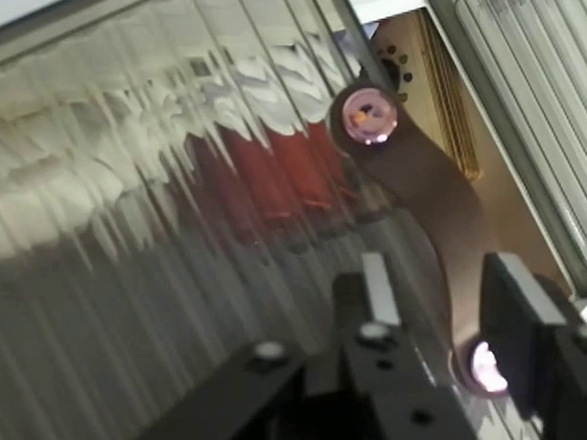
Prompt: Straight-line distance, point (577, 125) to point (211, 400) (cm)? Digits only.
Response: 35

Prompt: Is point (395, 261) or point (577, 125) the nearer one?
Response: point (395, 261)

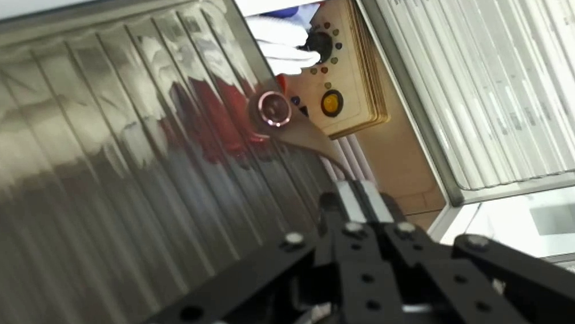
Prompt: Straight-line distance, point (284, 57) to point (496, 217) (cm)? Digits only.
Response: 23

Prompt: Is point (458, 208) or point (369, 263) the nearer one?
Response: point (369, 263)

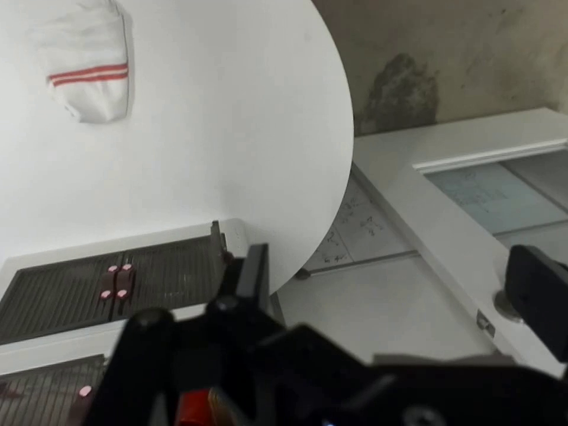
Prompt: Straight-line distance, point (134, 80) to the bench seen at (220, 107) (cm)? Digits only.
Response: 15

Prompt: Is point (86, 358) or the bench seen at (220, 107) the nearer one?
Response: point (86, 358)

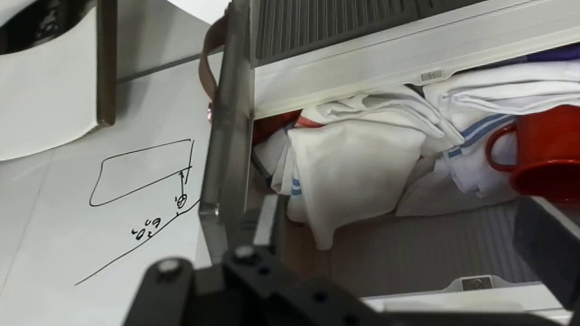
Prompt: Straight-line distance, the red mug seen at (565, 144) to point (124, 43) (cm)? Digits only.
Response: 114

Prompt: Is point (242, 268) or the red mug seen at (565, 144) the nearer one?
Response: point (242, 268)

